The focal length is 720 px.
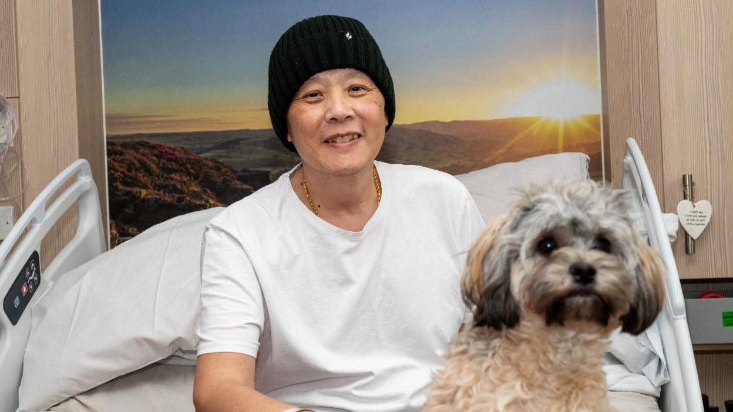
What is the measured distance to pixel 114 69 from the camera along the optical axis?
10.8 ft

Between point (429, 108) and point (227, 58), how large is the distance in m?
0.95

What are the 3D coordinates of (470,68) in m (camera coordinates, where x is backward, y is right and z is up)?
(-3.20, 0.47, 0.61)

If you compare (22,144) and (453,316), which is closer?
(453,316)

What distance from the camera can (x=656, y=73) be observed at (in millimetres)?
2791

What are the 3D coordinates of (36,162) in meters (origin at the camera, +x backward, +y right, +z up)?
(-3.04, -1.40, 0.18)

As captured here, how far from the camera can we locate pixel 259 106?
3.27 meters

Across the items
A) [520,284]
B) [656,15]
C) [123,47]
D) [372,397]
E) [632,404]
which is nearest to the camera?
[520,284]

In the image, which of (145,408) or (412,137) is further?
(412,137)

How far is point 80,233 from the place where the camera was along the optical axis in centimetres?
294

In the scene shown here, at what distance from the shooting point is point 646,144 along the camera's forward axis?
294cm

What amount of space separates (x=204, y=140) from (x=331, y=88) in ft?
5.04

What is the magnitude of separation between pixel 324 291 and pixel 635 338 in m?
1.12

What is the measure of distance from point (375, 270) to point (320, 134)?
15.1 inches

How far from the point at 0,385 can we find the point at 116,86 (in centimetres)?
148

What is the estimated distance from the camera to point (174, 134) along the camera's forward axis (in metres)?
3.27

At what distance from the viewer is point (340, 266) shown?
1.87 m

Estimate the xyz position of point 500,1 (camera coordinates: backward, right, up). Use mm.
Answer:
(-3201, 597, 915)

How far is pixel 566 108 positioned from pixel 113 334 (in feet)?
6.94

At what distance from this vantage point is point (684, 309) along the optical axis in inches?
80.7

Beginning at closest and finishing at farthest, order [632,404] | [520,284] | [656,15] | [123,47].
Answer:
[520,284] → [632,404] → [656,15] → [123,47]

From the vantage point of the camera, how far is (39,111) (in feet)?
9.89

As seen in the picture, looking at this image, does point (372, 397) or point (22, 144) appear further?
point (22, 144)
